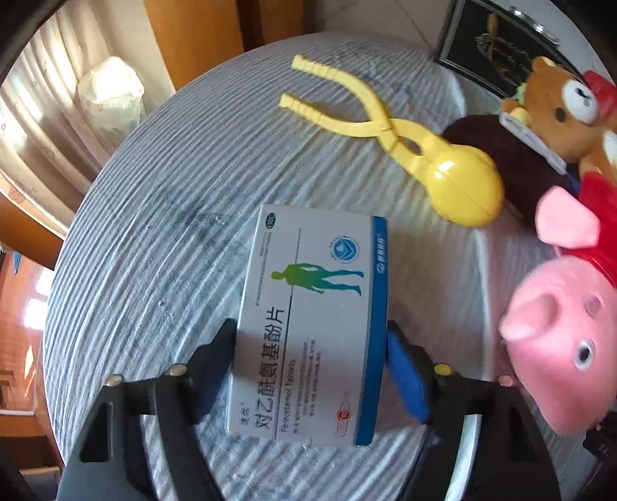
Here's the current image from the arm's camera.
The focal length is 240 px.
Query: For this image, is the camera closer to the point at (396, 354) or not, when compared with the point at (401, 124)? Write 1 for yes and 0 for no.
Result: 1
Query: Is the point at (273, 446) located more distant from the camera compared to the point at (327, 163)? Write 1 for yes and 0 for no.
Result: 0
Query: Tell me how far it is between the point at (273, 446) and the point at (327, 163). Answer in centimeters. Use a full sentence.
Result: The distance separating the point at (273, 446) and the point at (327, 163) is roughly 18.3 cm.
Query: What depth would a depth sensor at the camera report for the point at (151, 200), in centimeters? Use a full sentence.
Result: By my estimate, the point at (151, 200) is 14.2 cm from the camera.
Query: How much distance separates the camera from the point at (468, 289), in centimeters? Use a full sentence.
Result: The distance from the camera to the point at (468, 289) is 12.8 cm.
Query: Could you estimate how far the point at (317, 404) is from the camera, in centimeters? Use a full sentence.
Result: The point at (317, 404) appears at a camera distance of 9.2 cm.
